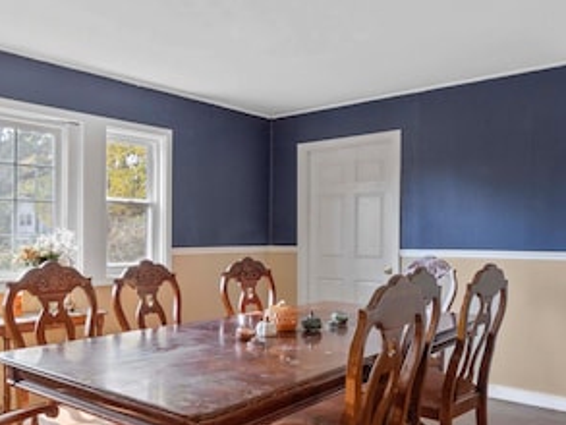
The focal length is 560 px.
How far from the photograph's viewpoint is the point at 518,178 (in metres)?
4.34

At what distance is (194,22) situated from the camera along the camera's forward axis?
10.5 feet

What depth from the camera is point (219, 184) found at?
521cm

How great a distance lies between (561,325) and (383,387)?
9.34ft

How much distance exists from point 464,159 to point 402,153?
54cm

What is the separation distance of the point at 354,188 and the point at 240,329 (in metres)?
2.95

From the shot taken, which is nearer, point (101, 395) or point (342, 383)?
point (101, 395)

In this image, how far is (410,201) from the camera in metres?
4.87

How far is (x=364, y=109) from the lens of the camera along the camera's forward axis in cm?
519

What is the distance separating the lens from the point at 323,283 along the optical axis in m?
5.47

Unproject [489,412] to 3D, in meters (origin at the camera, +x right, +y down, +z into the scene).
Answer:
(1.43, 1.40, 3.95)

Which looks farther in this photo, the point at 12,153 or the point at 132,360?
the point at 12,153

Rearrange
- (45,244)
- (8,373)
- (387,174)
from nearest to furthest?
(8,373) → (45,244) → (387,174)

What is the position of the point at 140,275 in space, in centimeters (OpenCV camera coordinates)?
(-75, 33, 284)

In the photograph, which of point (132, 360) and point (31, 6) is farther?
point (31, 6)

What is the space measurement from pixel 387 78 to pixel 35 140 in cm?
268

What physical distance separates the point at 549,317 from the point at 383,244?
4.73ft

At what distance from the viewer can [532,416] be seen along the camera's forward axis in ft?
12.8

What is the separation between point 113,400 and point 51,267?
112 cm

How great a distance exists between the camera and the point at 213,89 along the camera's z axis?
474 cm

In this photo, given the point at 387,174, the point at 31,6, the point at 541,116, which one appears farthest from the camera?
the point at 387,174

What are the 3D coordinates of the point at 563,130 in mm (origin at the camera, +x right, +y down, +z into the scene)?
(1970, -571, 4165)

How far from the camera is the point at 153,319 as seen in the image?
3457 mm
